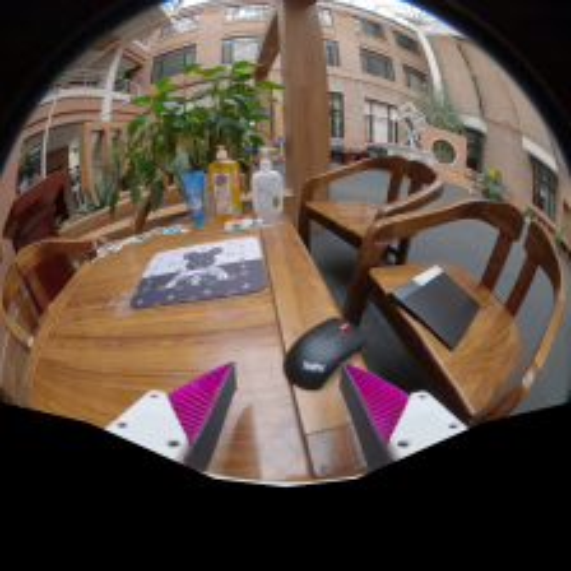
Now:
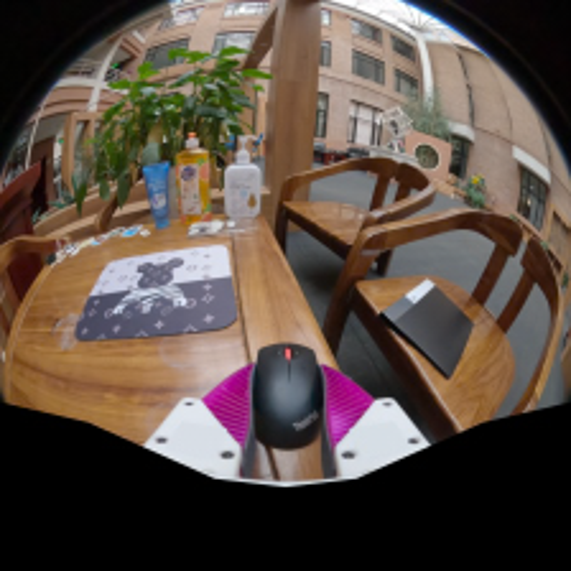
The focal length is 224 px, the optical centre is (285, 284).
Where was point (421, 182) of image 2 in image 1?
[430, 177]
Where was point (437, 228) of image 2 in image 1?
[441, 218]
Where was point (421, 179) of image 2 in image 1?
[430, 174]
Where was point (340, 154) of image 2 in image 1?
[359, 153]
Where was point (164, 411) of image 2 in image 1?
[212, 346]
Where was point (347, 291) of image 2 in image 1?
[363, 278]
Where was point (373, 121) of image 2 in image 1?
[388, 118]
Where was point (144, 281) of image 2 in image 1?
[190, 265]
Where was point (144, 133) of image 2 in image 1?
[171, 144]
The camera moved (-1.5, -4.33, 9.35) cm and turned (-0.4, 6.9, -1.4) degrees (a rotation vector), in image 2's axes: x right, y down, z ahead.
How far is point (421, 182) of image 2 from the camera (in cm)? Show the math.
Same point in image 1: (430, 177)
Lens distortion: too large to triangulate
Depth ~ 89.8 cm
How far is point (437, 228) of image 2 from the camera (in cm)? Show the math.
Same point in image 1: (441, 218)
Lens distortion: too large to triangulate
Depth ~ 59.6 cm
